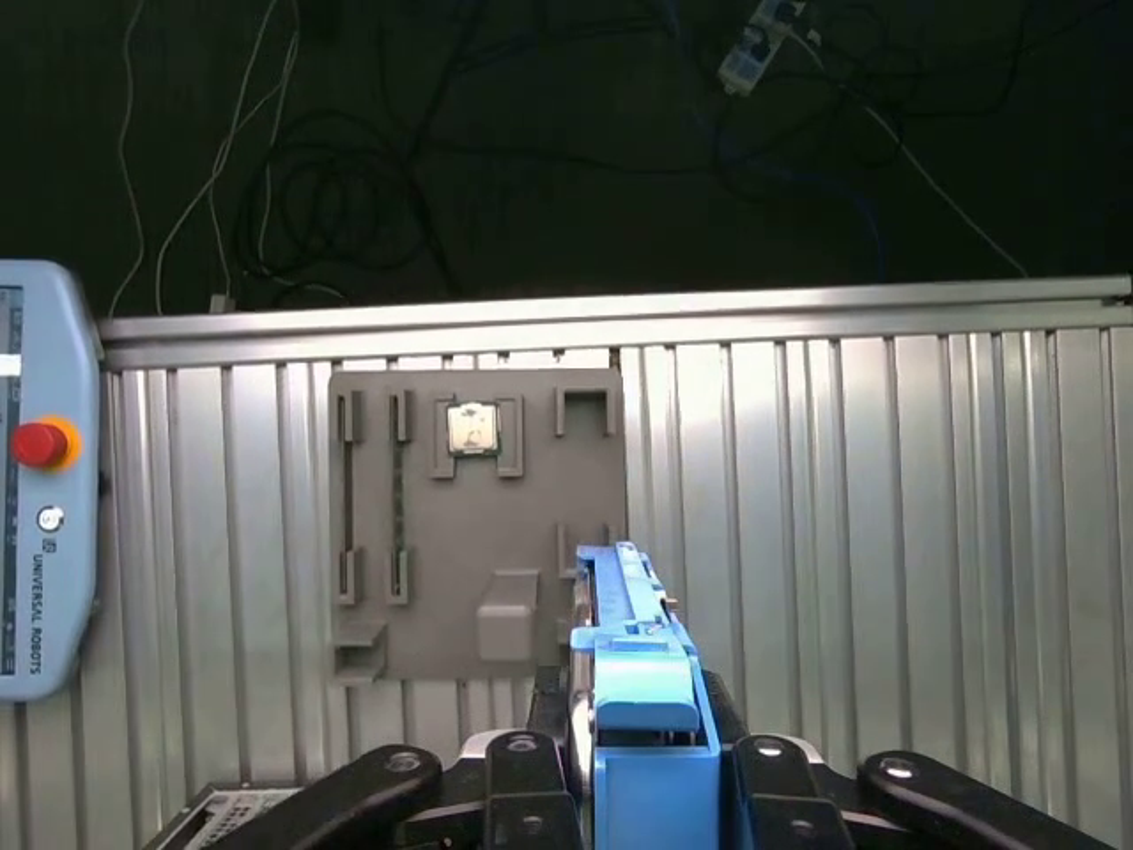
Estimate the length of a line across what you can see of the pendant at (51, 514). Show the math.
Physical size: about 28.9 cm
Edges: (51, 262), (51, 693)
Apparent size = 693 - 262 = 431 px
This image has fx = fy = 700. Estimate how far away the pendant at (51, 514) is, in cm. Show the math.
Distance from the camera = focal length * physical size / apparent size = 700 * 28.9 / 431 = 46.9 cm
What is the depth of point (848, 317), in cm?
50.5
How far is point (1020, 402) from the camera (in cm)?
50.9
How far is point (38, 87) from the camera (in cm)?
133.3
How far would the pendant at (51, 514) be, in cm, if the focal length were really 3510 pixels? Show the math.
Distance from the camera = focal length * physical size / apparent size = 3510 * 28.9 / 431 = 235.4 cm
